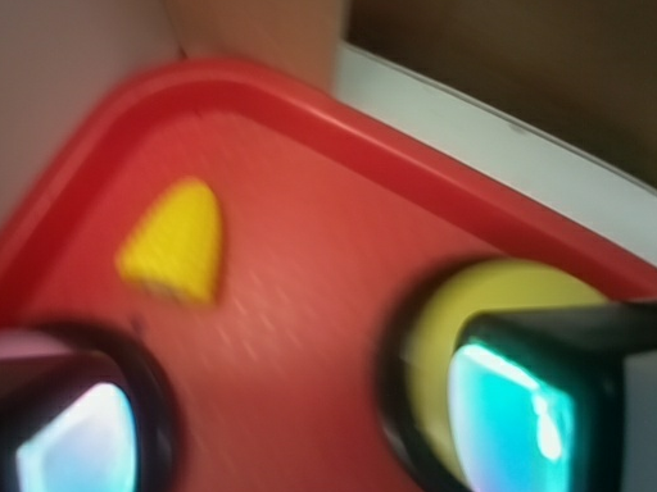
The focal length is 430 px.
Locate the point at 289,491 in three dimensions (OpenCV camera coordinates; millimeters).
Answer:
(-13, 82, 140)

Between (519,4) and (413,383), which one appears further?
(519,4)

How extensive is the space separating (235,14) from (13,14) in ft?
0.231

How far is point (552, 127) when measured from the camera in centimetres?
19.0

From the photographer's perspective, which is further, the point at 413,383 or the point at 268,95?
the point at 268,95

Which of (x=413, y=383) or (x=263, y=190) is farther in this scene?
(x=263, y=190)

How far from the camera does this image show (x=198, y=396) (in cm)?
14.5

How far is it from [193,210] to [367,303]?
0.233ft

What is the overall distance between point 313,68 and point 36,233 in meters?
0.117

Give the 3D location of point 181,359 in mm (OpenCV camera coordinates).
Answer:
(-52, 41, 148)

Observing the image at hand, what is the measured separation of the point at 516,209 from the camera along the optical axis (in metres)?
0.153

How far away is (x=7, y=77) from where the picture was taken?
116mm

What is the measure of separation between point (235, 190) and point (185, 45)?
6.8cm

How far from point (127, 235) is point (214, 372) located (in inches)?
2.45

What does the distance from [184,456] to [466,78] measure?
0.193 meters

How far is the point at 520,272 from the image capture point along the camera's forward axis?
0.434 feet

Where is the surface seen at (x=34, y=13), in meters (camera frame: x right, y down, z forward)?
(-0.090, -0.071, 0.114)

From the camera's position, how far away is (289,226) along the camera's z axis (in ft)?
0.537

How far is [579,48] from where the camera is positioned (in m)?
0.163

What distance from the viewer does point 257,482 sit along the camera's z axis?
140mm

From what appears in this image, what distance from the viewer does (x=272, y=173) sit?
16.9cm
